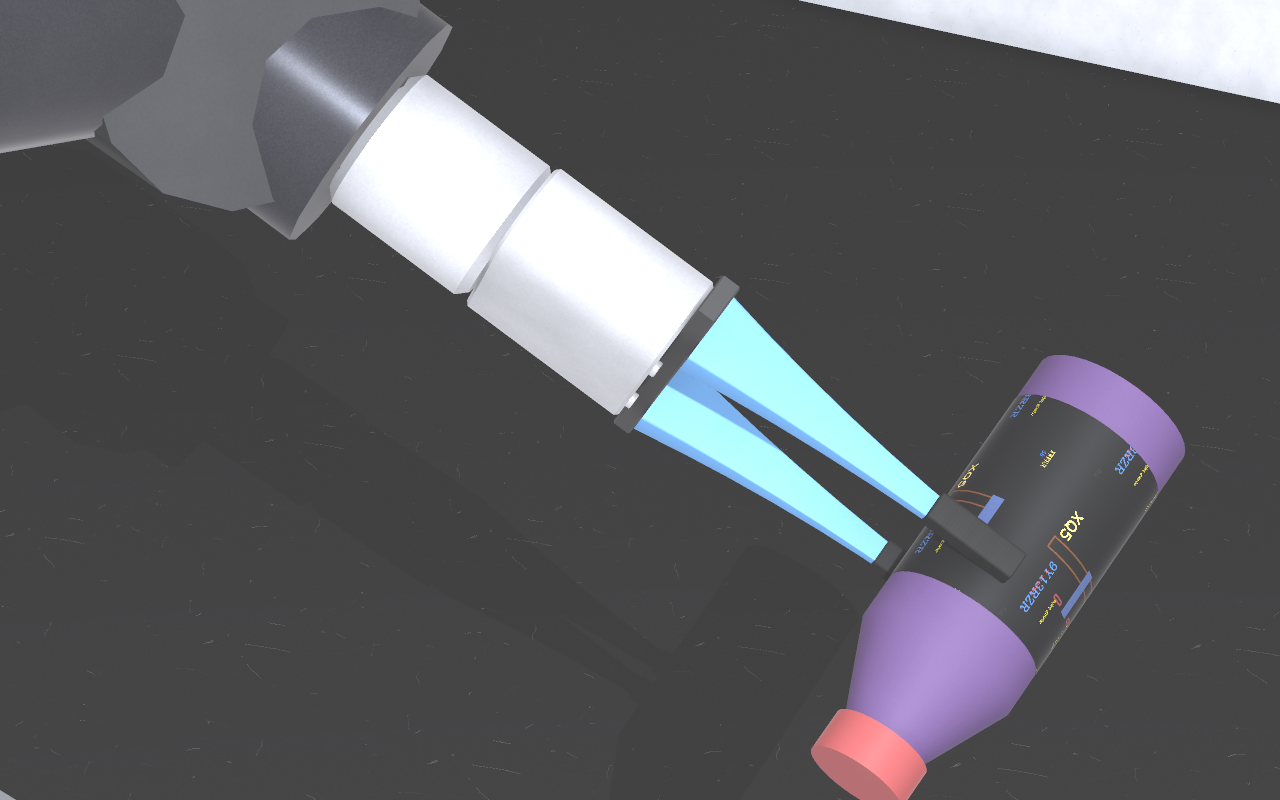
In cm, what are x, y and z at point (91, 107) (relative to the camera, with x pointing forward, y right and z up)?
(105.9, -14.6, 7.8)

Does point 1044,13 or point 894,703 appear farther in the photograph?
point 1044,13

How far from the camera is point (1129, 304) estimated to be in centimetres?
362.1

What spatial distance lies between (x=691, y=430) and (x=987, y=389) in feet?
7.59

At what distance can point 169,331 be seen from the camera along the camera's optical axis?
3595 mm

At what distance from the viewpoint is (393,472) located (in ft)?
10.85

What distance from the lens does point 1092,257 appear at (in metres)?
3.73

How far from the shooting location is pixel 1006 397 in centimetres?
343.2

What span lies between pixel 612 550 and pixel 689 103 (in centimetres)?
106.9

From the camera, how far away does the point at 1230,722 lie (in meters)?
2.89

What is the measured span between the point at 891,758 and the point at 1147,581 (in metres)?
2.03

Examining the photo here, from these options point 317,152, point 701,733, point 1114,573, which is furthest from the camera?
point 1114,573

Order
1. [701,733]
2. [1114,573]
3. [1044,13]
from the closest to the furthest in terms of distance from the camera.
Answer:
[701,733], [1114,573], [1044,13]

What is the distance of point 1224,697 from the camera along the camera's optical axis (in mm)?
2923

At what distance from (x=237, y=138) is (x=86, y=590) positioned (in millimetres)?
2058

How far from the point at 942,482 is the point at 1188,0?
104.4 centimetres

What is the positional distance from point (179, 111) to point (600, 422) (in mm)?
2319

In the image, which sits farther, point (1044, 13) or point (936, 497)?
point (1044, 13)

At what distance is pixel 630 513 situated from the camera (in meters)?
3.23

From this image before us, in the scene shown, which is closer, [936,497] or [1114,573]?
[936,497]

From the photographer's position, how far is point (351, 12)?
1.10m

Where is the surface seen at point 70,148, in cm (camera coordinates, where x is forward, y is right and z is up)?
(404.4, -57.8, 25.5)

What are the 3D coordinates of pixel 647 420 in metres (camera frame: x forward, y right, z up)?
(1.150, 0.002, -0.006)
